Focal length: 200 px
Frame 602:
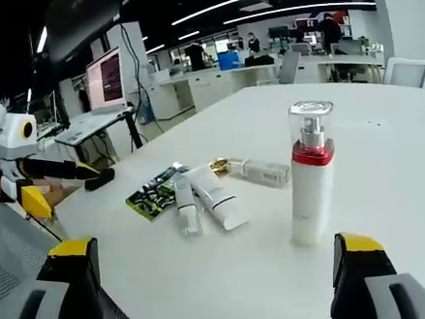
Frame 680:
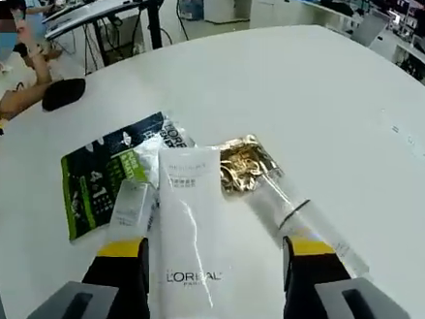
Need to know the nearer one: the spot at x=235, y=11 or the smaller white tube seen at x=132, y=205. The smaller white tube seen at x=132, y=205
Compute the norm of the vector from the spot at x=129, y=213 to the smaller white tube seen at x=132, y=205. 0.7 centimetres
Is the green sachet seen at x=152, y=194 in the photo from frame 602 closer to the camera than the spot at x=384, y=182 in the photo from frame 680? No
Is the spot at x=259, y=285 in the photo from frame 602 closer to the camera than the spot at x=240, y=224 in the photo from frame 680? No
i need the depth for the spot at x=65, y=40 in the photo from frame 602 58.6 centimetres
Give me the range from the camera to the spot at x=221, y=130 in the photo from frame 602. 65.0 centimetres
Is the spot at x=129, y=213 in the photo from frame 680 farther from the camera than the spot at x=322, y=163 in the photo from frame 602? No
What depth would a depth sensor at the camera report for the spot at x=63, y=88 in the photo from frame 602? 414.9 centimetres
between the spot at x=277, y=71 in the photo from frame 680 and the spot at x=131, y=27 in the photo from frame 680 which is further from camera The spot at x=131, y=27 in the photo from frame 680
